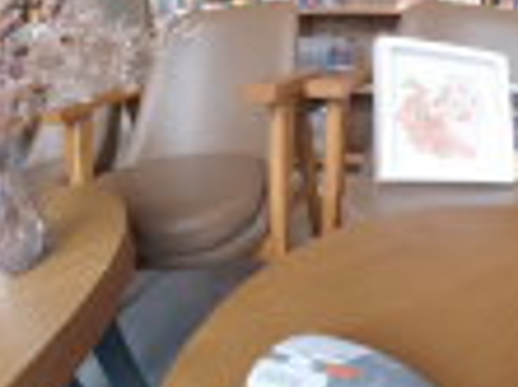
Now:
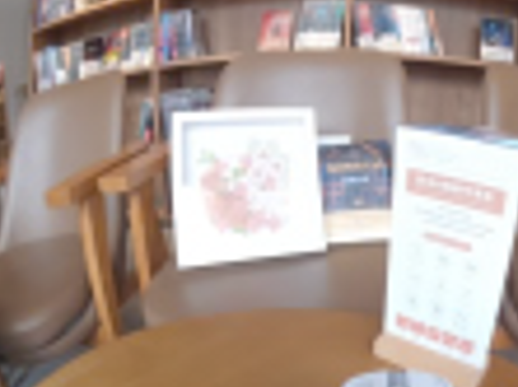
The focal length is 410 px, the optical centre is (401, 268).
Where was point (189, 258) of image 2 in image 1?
[390, 172]
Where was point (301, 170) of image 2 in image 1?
[493, 108]
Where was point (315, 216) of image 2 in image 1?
[506, 151]
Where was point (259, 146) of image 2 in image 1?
[457, 81]
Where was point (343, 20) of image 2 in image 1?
out of view
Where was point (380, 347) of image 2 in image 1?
out of view
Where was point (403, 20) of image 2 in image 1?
out of view
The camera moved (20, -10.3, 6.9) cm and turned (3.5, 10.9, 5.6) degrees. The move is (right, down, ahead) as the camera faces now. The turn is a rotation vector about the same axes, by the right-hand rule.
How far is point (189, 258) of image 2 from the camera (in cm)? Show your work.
In image 1: (390, 172)
Lens distortion: too large to triangulate
Depth by eye ~ 66.1 cm
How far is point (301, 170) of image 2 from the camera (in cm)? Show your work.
In image 1: (493, 108)
Lens distortion: too large to triangulate
Depth by eye ~ 75.0 cm
